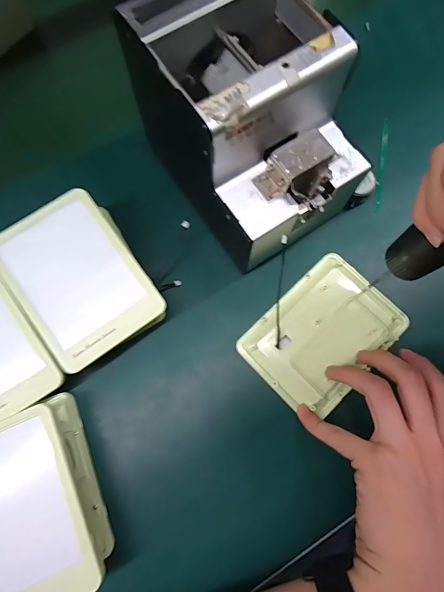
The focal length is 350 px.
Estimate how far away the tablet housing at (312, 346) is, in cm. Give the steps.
Opposite edges: (272, 389), (375, 287)
True span: about 13.2 cm
Span in pixels = sqrt((375 - 272)^2 + (389 - 287)^2) = 145 px
Depth = focal length * true span / span in pixels = 350 * 13.2 / 145 = 31.9 cm
